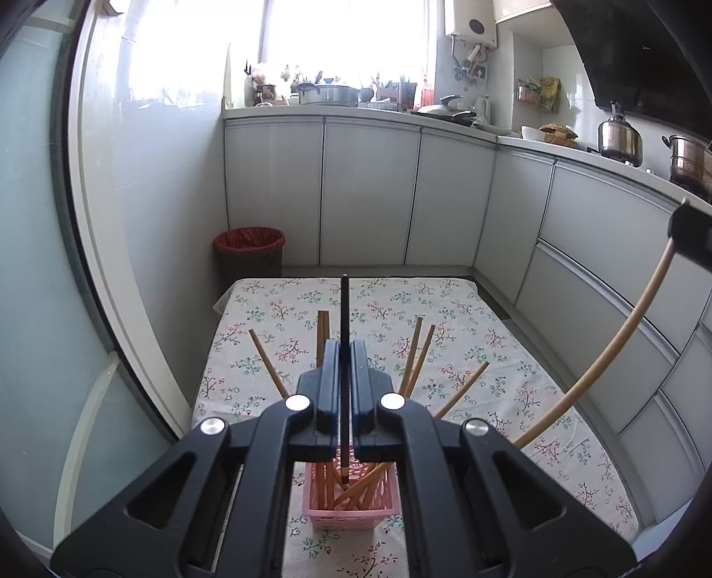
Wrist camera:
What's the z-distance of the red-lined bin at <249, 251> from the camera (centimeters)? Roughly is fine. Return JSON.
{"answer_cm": 84}
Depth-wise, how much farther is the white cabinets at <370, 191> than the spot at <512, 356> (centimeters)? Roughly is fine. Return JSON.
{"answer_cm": 64}
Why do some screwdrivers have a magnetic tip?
A magnetic tip holds steel screws in place so they don't fall off while being driven.
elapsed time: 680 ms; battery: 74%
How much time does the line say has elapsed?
680 ms
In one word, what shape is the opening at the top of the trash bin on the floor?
Round
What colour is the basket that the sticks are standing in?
Pink
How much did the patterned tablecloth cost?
The photo can't show that.
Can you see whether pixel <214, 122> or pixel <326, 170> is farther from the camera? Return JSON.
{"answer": "pixel <326, 170>"}
